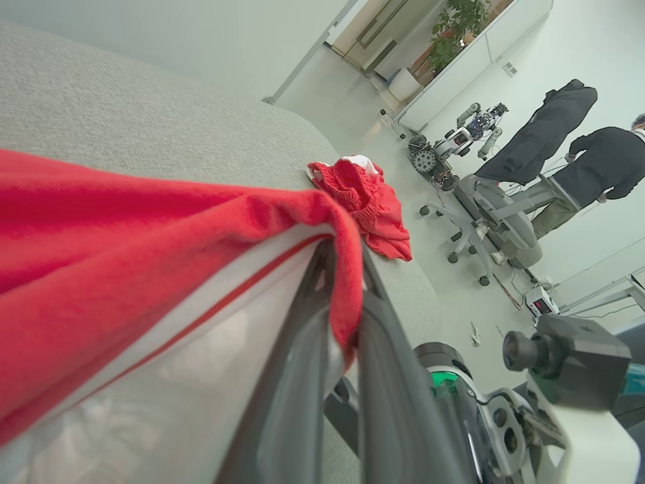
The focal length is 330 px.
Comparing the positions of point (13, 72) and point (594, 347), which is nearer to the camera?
point (594, 347)

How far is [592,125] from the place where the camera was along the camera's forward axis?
2.804m

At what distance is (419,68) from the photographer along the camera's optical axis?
12.356 feet

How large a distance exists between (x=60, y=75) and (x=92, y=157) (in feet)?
0.291

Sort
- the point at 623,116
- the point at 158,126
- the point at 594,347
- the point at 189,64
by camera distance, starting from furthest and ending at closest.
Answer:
the point at 623,116 > the point at 189,64 > the point at 158,126 > the point at 594,347

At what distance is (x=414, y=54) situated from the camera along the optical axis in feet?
12.180

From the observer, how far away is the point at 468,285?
200.2cm

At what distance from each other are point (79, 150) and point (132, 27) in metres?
0.490

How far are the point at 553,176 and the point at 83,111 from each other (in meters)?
2.804

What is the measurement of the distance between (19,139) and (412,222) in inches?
76.54

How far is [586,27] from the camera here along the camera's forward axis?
2.699m

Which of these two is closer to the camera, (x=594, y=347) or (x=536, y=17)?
(x=594, y=347)

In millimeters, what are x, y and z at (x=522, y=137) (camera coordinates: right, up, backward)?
(1067, 557, -1687)

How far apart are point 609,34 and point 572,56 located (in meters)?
0.319

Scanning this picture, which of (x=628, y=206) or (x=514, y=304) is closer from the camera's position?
(x=514, y=304)

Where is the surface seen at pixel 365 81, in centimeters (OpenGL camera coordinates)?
(48.8, 181.1, -361.8)

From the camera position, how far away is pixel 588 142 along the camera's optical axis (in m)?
2.233

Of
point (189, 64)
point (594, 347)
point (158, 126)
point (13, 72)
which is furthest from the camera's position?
point (189, 64)

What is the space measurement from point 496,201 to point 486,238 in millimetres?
489

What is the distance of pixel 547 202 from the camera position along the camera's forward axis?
2232 millimetres

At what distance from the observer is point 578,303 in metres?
2.801

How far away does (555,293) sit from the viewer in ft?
10.219

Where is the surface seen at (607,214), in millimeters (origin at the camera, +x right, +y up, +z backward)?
(2634, 255, -2883)
